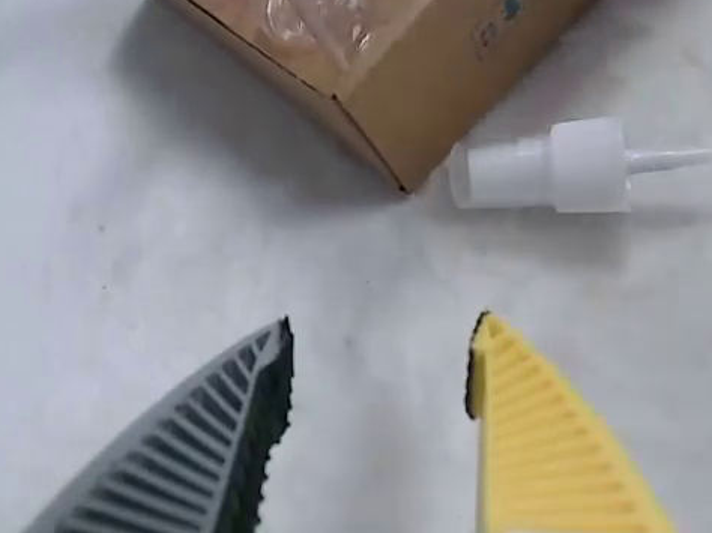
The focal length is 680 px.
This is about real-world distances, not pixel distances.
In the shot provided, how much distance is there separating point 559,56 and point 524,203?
5.0 cm

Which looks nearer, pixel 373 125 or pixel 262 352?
pixel 262 352

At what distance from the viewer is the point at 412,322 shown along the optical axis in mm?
181

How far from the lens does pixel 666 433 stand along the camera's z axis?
15.0 cm

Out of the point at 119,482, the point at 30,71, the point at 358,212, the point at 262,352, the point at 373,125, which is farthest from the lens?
the point at 30,71

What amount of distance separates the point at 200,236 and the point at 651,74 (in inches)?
5.53

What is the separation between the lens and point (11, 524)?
20.6 cm

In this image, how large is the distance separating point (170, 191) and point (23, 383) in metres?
0.08

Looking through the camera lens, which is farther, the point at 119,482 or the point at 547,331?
the point at 547,331

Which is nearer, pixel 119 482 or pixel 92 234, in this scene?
pixel 119 482

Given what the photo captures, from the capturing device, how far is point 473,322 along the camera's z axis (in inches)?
6.87

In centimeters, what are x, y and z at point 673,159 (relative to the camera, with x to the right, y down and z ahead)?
(7.8, -2.6, 16.7)

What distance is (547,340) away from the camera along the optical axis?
0.17 metres

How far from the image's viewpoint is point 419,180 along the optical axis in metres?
0.19

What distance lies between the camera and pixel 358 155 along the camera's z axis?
20.1cm

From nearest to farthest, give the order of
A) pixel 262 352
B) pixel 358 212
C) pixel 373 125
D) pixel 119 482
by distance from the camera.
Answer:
pixel 119 482 < pixel 262 352 < pixel 373 125 < pixel 358 212

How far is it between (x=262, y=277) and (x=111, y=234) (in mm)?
65

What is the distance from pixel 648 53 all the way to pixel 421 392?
0.11 meters

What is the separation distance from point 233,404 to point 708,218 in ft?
0.40

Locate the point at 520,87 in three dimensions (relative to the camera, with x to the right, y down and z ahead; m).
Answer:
(0.047, -0.051, 0.192)

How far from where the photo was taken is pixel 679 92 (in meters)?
0.17

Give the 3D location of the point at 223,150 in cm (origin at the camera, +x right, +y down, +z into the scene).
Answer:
(-4.5, -3.9, 22.8)

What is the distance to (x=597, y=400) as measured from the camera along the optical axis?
0.16 meters
